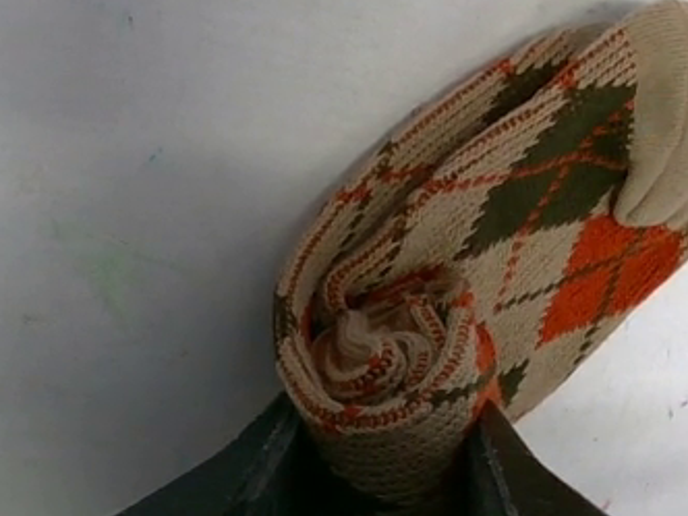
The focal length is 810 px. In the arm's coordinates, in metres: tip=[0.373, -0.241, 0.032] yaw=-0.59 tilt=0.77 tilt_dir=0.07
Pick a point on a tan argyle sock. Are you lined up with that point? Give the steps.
Tan argyle sock: pixel (531, 206)
Where the gripper would land, going straight down: (329, 364)
Gap right in the picture ≈ 0.036 m
Gap up in the picture ≈ 0.031 m
Picture right, in the arm's axes = (cos(yaw), sin(yaw)) = (cos(-0.59), sin(-0.59)) = (0.831, -0.556)
Picture up, in the arm's axes = (-sin(yaw), cos(yaw)) = (0.556, 0.831)
Move = gap right × picture right + gap up × picture up = 0.036 × (0.831, -0.556) + 0.031 × (0.556, 0.831) = (0.047, 0.006) m
New position = tip + move = (0.373, -0.241) + (0.047, 0.006) = (0.420, -0.235) m
Distance to move = √(0.047² + 0.006²) = 0.047 m
Lined up (within 0.02 m)? 0.047 ≥ 0.02, so no
